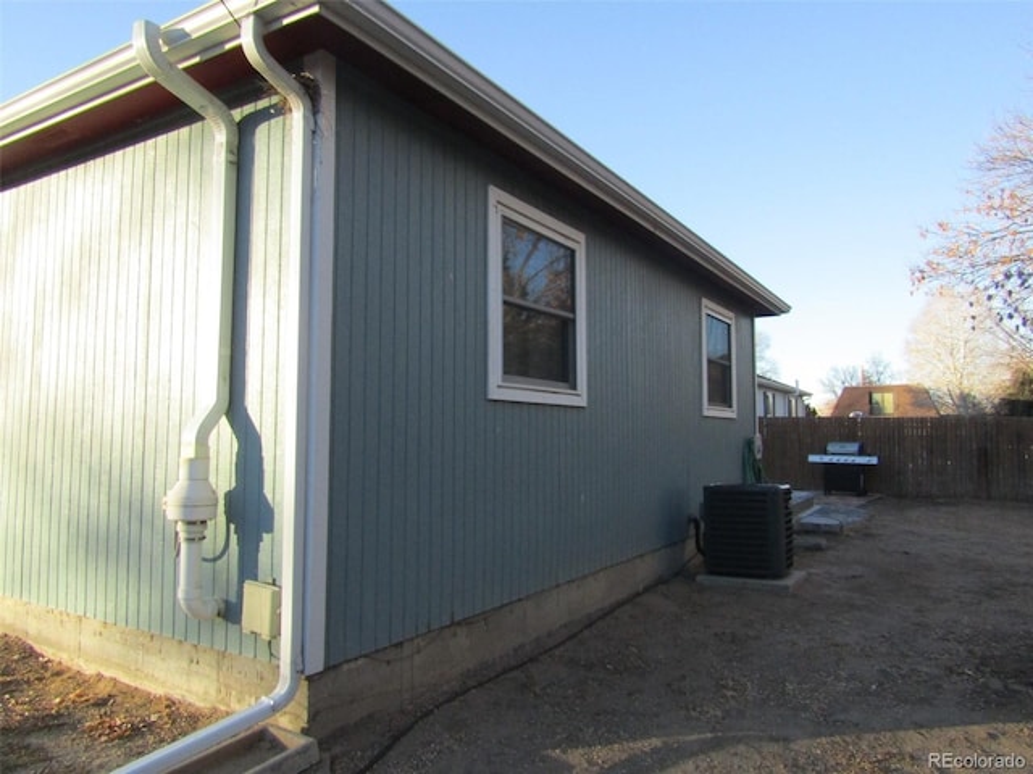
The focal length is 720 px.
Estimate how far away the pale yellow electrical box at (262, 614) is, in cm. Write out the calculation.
Edge pixels: (265, 582), (262, 639)
True size ~ 24.5 cm
Size in the image = sqrt((265 - 262)**2 + (639 - 582)**2) = 57 px
Distance from the camera = focal length * true size / size in the image = 720 * 24.5 / 57 = 309.5 cm
